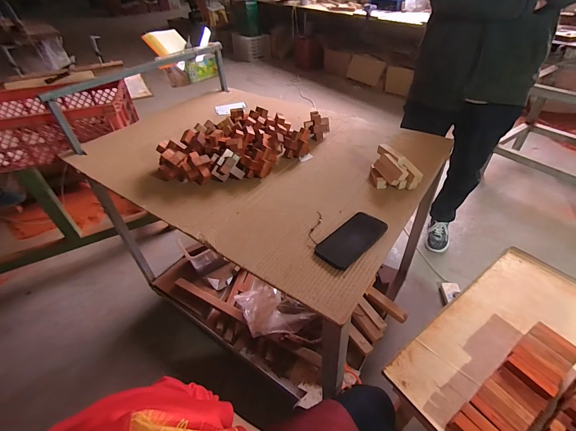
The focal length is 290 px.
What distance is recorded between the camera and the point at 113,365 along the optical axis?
1.29 m

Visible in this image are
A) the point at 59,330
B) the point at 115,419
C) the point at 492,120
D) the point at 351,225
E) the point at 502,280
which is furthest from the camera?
the point at 59,330

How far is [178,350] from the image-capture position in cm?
131.5

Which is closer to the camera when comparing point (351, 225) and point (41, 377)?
point (351, 225)

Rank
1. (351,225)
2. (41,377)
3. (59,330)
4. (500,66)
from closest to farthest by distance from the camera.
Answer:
1. (351,225)
2. (500,66)
3. (41,377)
4. (59,330)

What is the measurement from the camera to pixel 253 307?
1158mm

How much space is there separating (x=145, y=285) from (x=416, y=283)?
4.485 ft

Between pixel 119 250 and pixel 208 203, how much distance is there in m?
1.18

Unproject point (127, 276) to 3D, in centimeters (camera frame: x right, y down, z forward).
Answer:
(-84.3, 32.2, 153.6)

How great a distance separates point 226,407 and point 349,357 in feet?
2.93

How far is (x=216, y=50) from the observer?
120.5 cm

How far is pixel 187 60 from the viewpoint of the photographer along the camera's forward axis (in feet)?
3.82

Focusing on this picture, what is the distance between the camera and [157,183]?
2.709 feet

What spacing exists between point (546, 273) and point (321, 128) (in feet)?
2.49

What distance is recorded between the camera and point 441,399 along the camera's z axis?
1.904 ft

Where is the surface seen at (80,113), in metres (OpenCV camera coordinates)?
(-0.701, -0.345, 0.988)

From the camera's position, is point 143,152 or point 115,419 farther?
point 143,152

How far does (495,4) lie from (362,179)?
21.30 inches

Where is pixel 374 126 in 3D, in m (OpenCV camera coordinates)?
(0.294, -0.305, 1.000)

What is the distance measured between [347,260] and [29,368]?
150.6 cm

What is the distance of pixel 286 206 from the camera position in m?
0.70

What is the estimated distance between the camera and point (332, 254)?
1.913 ft

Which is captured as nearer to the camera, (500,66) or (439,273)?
(500,66)
